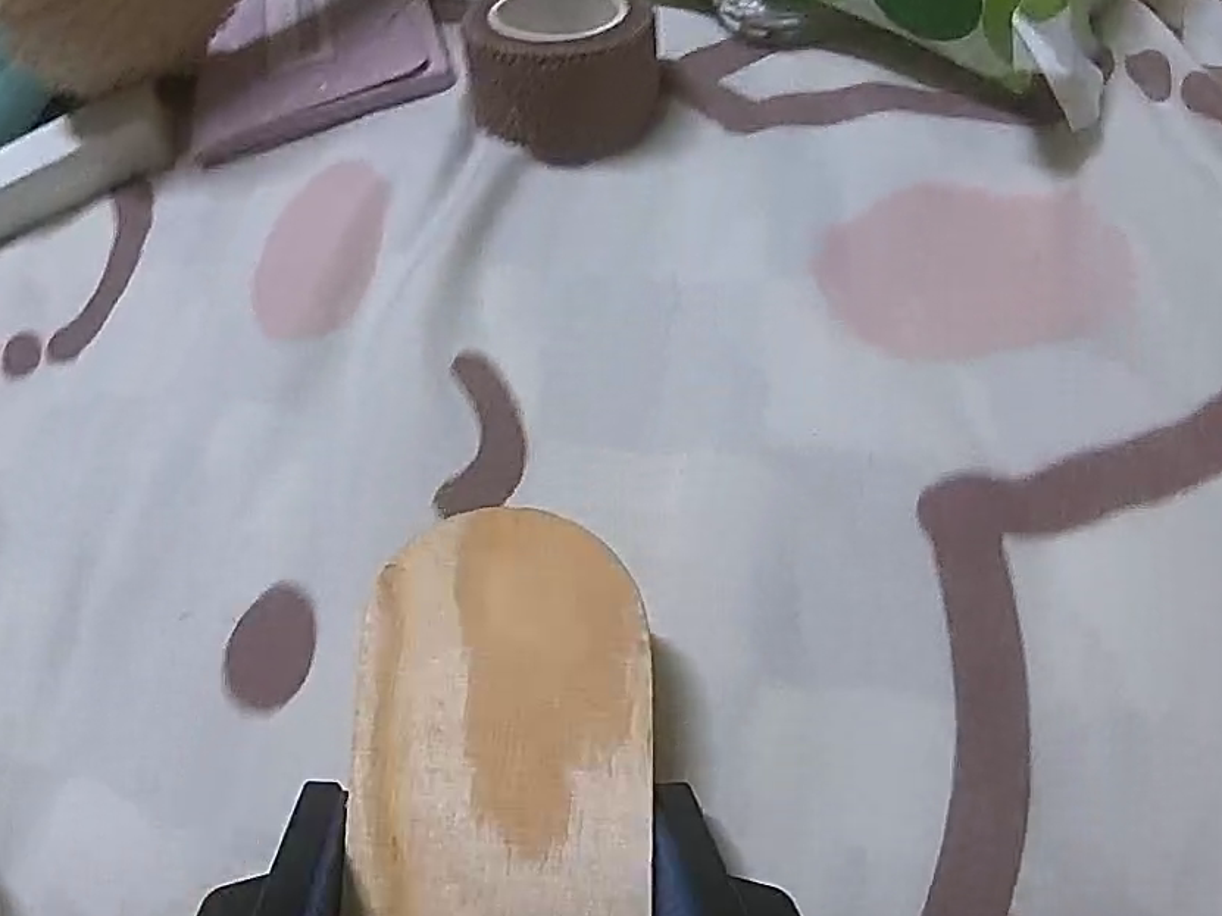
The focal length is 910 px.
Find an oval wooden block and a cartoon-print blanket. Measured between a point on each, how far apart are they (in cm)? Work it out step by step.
Oval wooden block: at (503, 738), depth ≈ 10.8 cm
Cartoon-print blanket: at (1050, 513), depth ≈ 12.1 cm
Gap across the image ≈ 8.8 cm
Depth gap = 12.1 - 10.8 = 1.3 cm
Total distance = √(gap across the image² + depth gap²) = √(8.8² + 1.3²) = 8.9 cm
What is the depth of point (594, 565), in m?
0.121
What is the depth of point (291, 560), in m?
0.152
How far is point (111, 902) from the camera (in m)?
0.135
